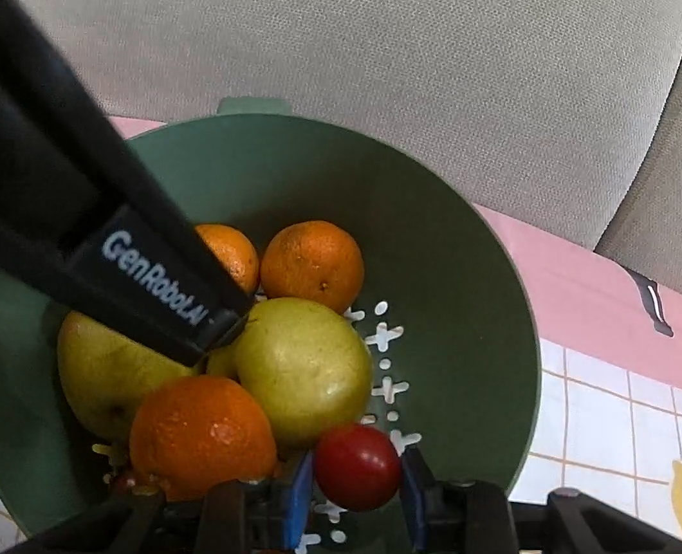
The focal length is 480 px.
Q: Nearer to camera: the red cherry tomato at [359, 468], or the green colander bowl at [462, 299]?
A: red cherry tomato
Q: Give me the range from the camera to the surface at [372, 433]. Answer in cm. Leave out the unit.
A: 12.9
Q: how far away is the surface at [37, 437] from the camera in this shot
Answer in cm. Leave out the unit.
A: 12.9
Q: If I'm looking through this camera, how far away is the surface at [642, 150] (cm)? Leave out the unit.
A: 28.6
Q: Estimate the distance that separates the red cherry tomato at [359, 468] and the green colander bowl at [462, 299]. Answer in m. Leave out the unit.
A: 0.084
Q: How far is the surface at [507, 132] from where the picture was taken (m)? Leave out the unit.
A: 0.298
